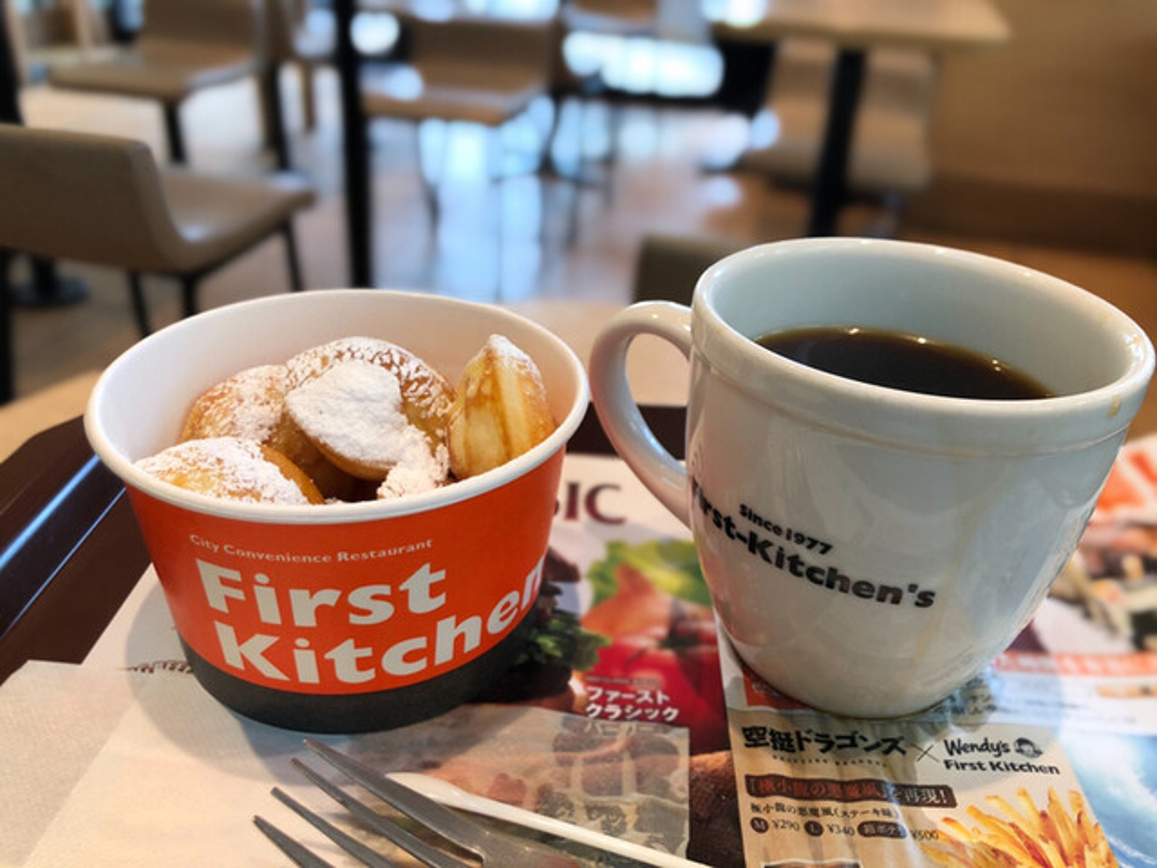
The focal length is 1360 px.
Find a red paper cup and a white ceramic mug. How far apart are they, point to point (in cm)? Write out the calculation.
Red paper cup: at (338, 561), depth ≈ 25.0 cm
White ceramic mug: at (874, 467), depth ≈ 24.6 cm
Offset across the image ≈ 9.9 cm
Depth offset = 25.0 − 24.6 = 0.4 cm
Straight-line distance = √(offset across the image² + depth offset²) = √(9.9² + 0.4²) = 9.9 cm
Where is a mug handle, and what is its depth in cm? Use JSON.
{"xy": [626, 405], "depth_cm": 31.4}
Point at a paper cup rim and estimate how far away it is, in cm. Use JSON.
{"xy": [333, 510], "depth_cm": 24.2}
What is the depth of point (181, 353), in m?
0.301
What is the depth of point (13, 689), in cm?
27.8
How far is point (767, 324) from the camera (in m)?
0.306
